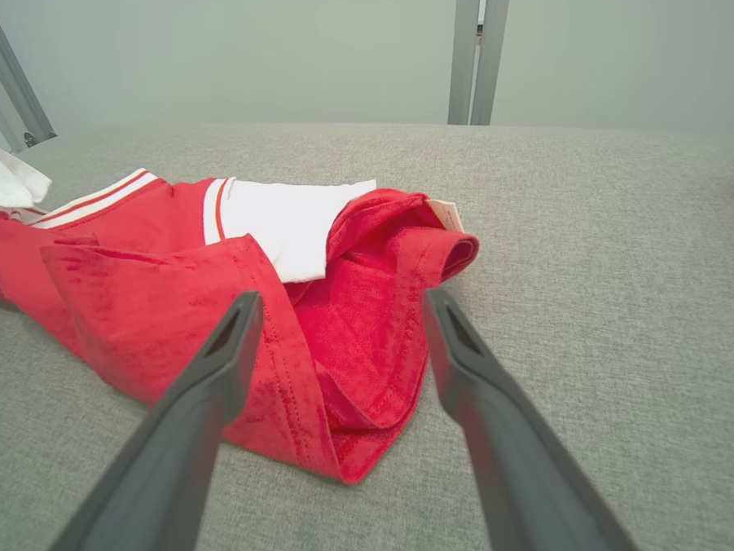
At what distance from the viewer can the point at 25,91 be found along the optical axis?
2.739 ft

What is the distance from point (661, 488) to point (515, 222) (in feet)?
0.55

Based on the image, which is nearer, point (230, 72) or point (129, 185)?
point (129, 185)

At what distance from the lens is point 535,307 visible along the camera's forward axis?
0.23 m

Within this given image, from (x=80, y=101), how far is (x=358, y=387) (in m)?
1.03

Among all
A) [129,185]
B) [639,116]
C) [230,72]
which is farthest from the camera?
[230,72]

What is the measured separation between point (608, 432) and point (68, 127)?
1.19 m

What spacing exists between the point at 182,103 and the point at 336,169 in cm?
64.2

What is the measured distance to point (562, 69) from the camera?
25.81 inches

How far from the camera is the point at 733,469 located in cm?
16.9

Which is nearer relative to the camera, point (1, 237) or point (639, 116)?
point (1, 237)

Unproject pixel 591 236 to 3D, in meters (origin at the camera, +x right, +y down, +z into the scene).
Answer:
(0.143, -0.025, 0.271)

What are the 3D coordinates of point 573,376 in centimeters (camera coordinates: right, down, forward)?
(9.7, 4.8, 19.9)

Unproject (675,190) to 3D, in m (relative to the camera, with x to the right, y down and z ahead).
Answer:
(0.227, -0.063, 0.312)

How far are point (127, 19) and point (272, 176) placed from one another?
66.7 centimetres

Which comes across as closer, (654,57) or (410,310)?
(410,310)

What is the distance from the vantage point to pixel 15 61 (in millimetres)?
805

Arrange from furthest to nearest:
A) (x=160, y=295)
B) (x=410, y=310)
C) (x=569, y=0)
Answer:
(x=569, y=0) → (x=410, y=310) → (x=160, y=295)

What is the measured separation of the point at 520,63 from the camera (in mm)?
662

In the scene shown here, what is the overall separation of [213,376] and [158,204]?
0.801 ft

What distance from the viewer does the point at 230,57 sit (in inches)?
28.93

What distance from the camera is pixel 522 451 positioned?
68 mm

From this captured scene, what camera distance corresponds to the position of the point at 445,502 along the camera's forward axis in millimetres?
167
